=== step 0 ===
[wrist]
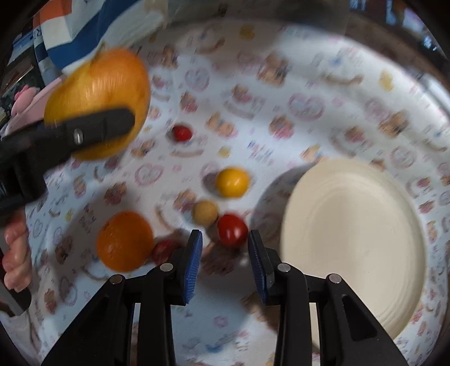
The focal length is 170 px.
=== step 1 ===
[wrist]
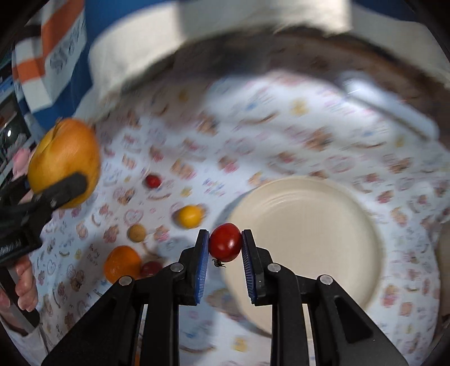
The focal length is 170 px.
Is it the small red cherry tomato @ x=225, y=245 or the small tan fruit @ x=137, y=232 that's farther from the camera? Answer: the small tan fruit
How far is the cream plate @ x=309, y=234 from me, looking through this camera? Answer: 18.3 cm
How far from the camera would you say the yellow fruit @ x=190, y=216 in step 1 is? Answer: 19.8 cm
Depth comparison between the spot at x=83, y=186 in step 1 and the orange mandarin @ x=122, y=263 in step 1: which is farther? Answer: the orange mandarin @ x=122, y=263 in step 1
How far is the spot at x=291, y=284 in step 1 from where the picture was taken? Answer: 6.4 cm
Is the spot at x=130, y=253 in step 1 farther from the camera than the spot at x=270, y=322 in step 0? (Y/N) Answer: Y
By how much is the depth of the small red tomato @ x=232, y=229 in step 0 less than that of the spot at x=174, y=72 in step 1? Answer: 11.4 cm
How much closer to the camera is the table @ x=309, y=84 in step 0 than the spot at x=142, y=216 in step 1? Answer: 11.1 cm
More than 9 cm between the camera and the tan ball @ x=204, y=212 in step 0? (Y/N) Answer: Y
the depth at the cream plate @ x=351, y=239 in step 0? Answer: 12.1 cm
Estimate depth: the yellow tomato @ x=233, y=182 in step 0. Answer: 14.0 cm
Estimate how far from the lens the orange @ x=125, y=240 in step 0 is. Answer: 9.6 cm
